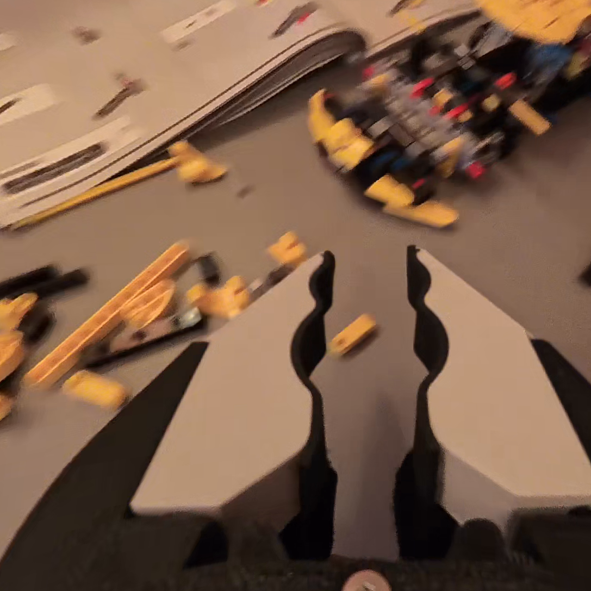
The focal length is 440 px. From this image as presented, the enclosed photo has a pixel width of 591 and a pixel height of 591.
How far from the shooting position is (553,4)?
0.217 meters

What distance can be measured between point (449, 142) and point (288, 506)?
220mm

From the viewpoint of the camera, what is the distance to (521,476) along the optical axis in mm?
62

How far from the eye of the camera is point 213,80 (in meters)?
0.278

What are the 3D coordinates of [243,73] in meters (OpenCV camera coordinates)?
(-0.027, -0.133, 0.272)

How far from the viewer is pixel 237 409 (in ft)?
0.268

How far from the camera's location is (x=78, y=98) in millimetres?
293

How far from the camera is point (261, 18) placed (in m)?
0.295

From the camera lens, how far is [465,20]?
0.318 m

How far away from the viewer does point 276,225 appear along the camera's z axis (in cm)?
24.4

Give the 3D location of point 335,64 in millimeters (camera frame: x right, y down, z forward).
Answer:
(31, -159, 300)

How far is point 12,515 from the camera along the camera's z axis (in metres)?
0.193

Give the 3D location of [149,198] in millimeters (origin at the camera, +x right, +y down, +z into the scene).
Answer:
(-75, -54, 260)
